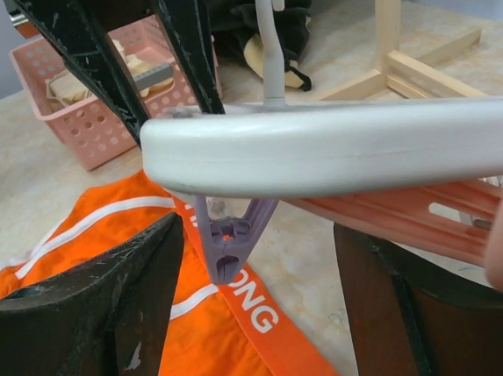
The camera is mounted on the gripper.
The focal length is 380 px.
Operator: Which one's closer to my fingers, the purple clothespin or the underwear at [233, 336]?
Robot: The purple clothespin
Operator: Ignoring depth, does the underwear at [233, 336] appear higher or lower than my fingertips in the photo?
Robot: Lower
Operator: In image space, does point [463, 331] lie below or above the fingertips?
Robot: Below
